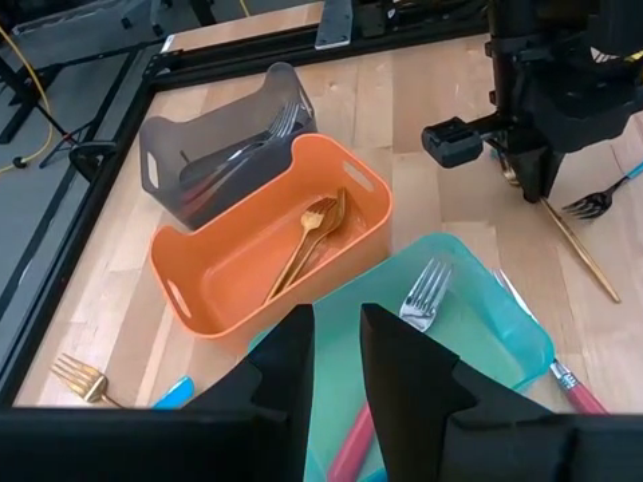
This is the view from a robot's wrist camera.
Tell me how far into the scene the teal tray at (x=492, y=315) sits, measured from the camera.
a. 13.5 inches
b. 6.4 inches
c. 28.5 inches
a
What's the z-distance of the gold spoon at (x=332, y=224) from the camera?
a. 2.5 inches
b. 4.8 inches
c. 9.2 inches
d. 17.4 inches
d
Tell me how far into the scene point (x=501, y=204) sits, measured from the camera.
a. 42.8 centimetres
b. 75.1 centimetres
a
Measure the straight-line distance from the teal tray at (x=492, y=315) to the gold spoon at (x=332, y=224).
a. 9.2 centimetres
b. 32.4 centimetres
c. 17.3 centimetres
c
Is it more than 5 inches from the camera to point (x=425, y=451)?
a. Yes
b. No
b
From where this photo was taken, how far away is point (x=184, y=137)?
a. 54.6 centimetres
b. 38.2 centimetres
a
